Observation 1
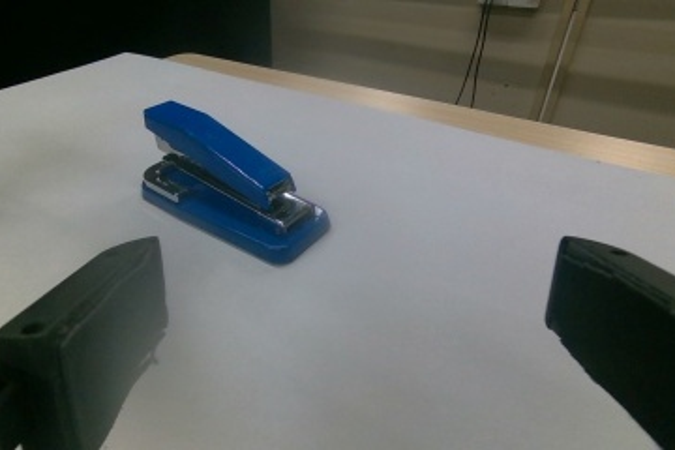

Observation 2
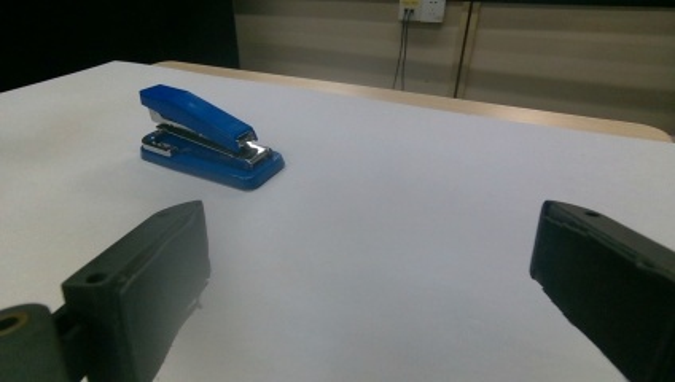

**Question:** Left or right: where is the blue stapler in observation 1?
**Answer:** left

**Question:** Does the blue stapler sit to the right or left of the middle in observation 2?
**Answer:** left

